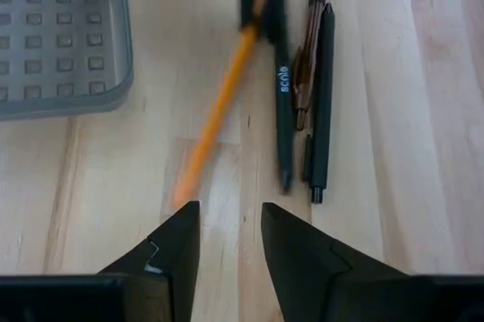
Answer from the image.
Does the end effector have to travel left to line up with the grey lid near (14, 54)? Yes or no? yes
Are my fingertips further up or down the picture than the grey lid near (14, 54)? down
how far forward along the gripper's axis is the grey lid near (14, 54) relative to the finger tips roughly 8 cm
